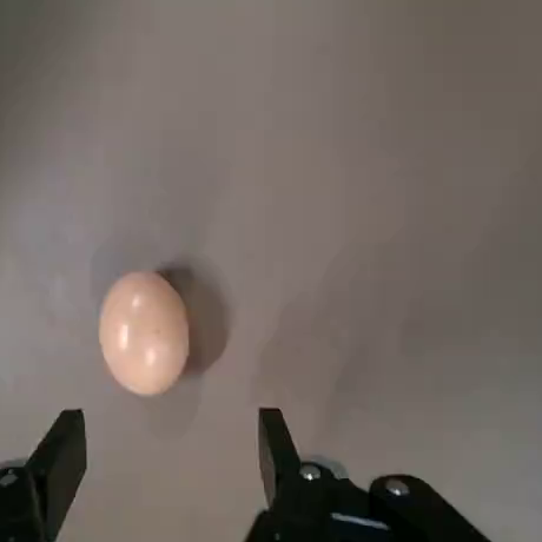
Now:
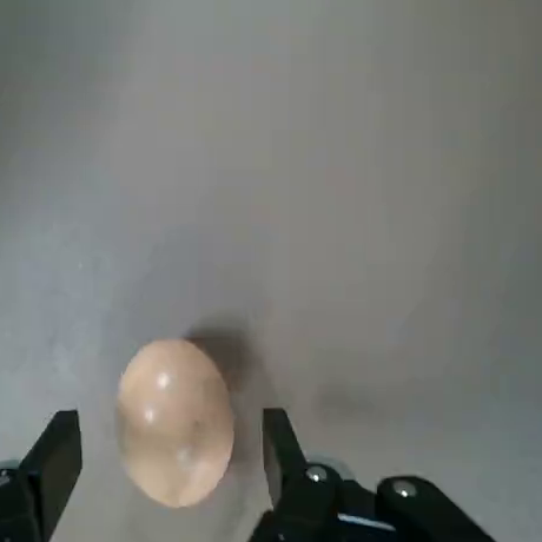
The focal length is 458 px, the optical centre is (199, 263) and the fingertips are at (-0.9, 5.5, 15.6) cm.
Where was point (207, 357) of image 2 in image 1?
[172, 288]
